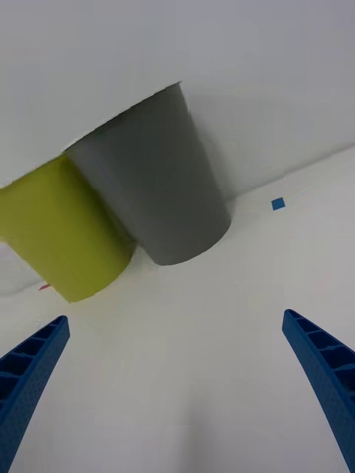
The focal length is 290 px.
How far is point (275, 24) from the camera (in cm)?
43.3
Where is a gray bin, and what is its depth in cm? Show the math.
Location: (153, 166)
Opposite edges: (119, 114), (201, 253)
Span in pixels = √((201 − 119)² + (253 − 114)²) = 161 px
Real span ≈ 22.6 cm
Depth = focal length × real span / span in pixels = 290 × 22.6 / 161 = 40.7 cm
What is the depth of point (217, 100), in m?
0.494
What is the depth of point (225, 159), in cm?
54.4
